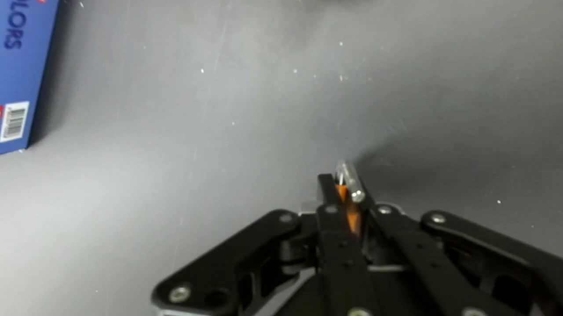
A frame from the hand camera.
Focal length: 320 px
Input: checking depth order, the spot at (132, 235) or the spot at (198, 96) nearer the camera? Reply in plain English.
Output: Looks like the spot at (198, 96).
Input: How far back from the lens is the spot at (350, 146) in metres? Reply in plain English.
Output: 0.193 m, roughly.
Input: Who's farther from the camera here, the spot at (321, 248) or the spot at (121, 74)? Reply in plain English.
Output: The spot at (121, 74) is farther.
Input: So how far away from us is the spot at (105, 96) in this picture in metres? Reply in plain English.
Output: 0.228 m, roughly.
